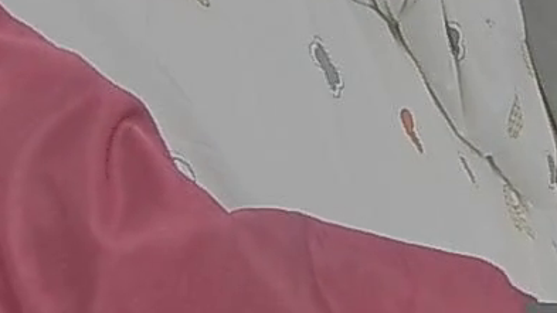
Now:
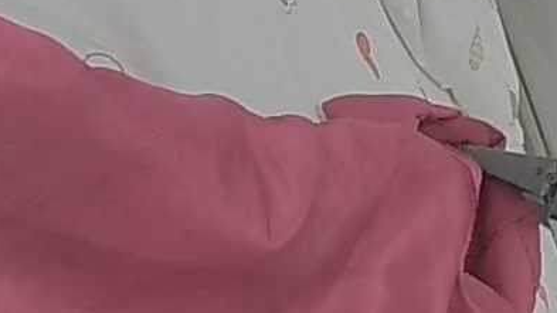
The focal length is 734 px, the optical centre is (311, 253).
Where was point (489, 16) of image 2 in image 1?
[527, 82]
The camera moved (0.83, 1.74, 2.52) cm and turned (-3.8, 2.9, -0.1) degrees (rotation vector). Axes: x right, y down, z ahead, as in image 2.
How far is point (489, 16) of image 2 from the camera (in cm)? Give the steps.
Match in image 1: (527, 82)
Lens distortion: too large to triangulate
Estimated depth ≈ 90.7 cm
